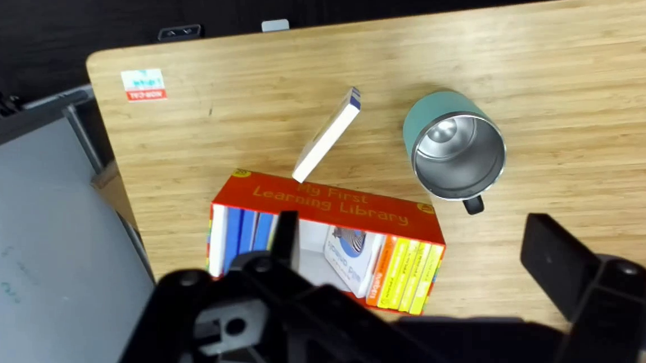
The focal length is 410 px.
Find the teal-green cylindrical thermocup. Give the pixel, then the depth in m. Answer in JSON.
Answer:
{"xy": [454, 146], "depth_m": 0.490}

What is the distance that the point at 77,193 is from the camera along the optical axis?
127.2 cm

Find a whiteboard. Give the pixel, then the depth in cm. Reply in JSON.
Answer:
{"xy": [44, 263], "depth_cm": 113.1}

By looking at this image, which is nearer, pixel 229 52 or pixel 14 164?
pixel 229 52

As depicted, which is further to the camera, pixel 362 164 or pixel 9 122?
pixel 9 122

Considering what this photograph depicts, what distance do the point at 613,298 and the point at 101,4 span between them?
1.486 m

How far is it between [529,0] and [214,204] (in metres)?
1.105

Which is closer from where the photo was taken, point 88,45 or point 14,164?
point 14,164

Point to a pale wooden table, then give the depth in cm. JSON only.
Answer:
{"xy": [595, 112], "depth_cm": 47.1}

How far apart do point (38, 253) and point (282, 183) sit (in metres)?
0.920

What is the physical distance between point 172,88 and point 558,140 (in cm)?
47.7

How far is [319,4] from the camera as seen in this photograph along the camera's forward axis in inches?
46.87

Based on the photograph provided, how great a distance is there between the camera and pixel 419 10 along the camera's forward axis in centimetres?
117.0

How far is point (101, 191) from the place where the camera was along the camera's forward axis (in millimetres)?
1332

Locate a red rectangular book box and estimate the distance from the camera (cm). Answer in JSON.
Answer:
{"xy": [342, 203], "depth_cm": 50.5}

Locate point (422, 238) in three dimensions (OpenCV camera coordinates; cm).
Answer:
(11.2, 6.4, 46.1)

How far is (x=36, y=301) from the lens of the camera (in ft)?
3.603

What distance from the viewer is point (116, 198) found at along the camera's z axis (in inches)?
52.97

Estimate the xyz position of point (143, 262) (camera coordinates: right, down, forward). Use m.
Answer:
(-0.666, 0.302, 1.571)

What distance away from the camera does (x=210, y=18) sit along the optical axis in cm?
124.2

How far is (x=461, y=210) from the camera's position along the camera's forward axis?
0.545 meters

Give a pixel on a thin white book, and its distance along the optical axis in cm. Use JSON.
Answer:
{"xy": [327, 134], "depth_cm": 42.3}
